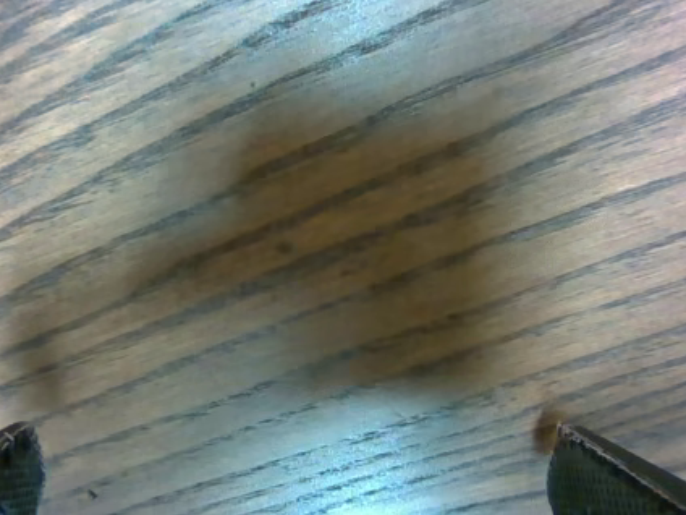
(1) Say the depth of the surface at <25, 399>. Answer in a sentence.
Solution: The surface at <25, 399> is at a depth of 103 millimeters.
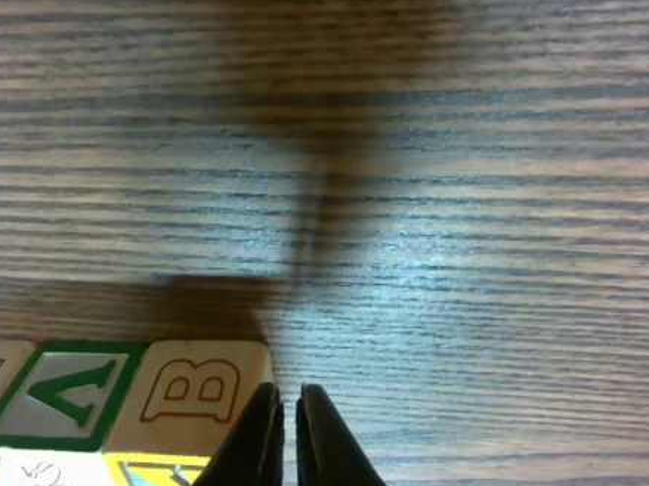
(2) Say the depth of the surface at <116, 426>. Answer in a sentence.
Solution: The surface at <116, 426> is at a depth of 92 millimeters.
